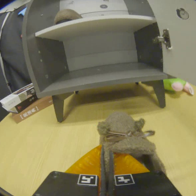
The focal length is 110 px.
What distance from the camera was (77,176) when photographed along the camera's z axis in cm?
5.5

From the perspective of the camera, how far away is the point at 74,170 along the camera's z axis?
0.232ft

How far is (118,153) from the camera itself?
0.327 ft

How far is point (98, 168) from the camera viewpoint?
0.244 ft
